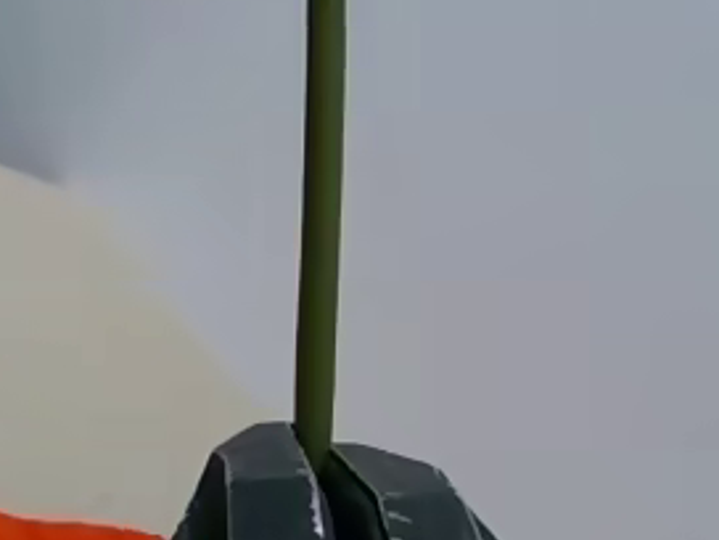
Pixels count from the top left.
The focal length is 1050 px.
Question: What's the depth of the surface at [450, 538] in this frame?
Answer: About 72 mm.

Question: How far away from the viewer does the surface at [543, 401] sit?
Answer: 634 mm.

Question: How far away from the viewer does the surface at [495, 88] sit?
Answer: The surface at [495, 88] sits about 694 mm away.

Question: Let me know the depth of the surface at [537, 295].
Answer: That's 652 mm.

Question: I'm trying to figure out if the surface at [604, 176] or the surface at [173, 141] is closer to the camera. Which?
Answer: The surface at [604, 176] is closer to the camera.

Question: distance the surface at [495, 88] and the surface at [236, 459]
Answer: I'd say 636 mm.

